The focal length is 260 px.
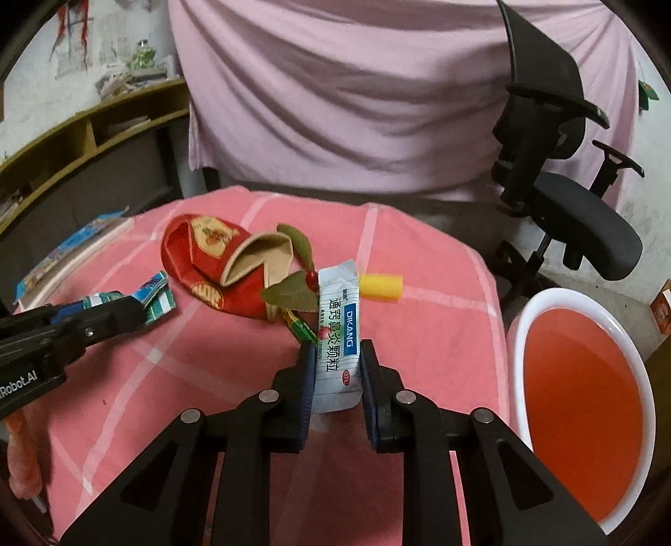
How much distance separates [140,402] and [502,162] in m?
0.751

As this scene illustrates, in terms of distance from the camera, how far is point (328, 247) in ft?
0.669

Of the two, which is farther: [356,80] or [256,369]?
[356,80]

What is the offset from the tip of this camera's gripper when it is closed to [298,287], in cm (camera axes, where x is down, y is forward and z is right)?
(-3.2, 1.1, -2.0)

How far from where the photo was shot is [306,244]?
182 mm

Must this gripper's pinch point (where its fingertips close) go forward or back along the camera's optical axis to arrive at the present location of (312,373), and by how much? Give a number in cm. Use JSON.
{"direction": "back", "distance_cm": 3.1}

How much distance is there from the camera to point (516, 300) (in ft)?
2.147

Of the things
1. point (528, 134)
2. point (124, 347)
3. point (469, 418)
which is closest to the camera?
point (469, 418)

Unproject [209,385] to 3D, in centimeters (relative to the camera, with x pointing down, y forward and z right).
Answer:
(5.6, 11.8, -6.6)

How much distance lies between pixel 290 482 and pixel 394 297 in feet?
0.413

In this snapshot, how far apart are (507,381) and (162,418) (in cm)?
20.7

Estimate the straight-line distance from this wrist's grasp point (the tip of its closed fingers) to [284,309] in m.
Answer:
0.043

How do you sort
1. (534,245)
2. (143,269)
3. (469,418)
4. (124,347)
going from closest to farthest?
(469,418)
(124,347)
(143,269)
(534,245)

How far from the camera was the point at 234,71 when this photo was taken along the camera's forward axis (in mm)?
644

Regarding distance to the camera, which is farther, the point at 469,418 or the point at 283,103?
the point at 283,103

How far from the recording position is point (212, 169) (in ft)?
3.298

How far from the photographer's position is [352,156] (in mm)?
818

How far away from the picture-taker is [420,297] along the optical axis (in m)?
0.173

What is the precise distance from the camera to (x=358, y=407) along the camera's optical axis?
0.115 m

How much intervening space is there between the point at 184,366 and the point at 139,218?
0.258m

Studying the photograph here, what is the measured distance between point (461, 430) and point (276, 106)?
0.957 meters

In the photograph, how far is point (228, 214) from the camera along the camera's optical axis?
0.229 metres

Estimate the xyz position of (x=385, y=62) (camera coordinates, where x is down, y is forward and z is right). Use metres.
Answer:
(-0.668, 0.569, 0.161)

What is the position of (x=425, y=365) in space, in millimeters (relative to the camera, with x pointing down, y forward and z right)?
(49, 135, 53)

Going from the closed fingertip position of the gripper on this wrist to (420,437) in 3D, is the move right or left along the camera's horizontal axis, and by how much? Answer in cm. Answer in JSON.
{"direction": "right", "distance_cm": 2.3}

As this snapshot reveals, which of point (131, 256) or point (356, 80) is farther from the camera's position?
point (356, 80)
